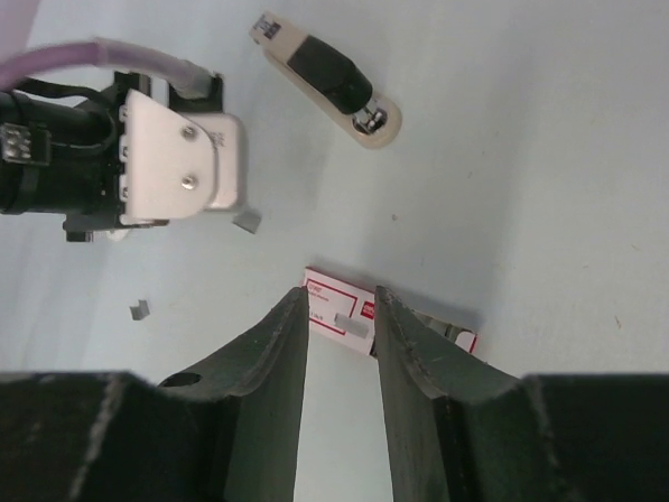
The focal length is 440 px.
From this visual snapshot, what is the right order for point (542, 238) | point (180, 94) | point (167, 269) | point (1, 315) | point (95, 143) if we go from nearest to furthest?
point (180, 94)
point (95, 143)
point (542, 238)
point (167, 269)
point (1, 315)

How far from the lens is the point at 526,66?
27.8 centimetres

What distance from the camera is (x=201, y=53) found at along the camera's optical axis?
1.410 ft

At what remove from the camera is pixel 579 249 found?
0.805 feet

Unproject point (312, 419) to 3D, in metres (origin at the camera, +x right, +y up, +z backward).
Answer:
(-0.015, -0.116, -0.302)

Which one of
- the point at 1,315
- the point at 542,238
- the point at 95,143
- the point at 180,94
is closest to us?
the point at 180,94

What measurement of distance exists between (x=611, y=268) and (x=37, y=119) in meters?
0.301

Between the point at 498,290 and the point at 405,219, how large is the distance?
3.04 inches

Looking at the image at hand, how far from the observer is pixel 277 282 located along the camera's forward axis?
1.104ft

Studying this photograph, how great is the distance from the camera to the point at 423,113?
306 millimetres

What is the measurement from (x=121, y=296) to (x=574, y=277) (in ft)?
1.245

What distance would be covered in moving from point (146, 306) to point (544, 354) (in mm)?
326

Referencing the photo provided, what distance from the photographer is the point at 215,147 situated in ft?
0.611

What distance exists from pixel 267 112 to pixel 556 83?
0.224m

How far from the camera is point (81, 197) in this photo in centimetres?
22.7

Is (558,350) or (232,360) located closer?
(232,360)

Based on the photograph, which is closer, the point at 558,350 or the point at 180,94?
the point at 180,94

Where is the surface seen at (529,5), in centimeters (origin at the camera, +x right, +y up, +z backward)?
(12.9, 16.3, -28.3)

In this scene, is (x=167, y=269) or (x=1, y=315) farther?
(x=1, y=315)

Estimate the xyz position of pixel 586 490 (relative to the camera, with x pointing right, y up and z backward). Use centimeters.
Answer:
(1.7, -1.6, -2.9)

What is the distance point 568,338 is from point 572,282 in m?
0.031

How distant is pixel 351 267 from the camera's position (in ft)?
1.016

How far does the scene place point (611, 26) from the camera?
0.845 feet
